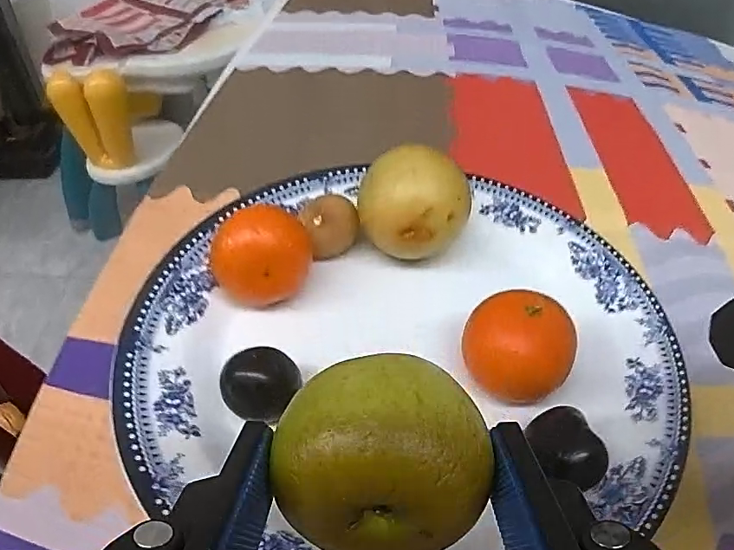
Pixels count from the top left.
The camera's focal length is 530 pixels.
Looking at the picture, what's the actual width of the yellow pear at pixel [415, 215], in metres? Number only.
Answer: 0.047
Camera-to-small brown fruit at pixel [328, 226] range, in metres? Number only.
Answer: 0.220
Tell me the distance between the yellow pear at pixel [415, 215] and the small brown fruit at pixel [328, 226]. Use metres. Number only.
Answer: 0.038
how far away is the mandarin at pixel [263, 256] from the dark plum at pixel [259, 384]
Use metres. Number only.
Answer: 0.050
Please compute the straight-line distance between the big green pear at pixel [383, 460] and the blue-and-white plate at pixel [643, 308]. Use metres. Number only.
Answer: 0.160
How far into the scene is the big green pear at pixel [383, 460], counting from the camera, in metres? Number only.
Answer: 0.095
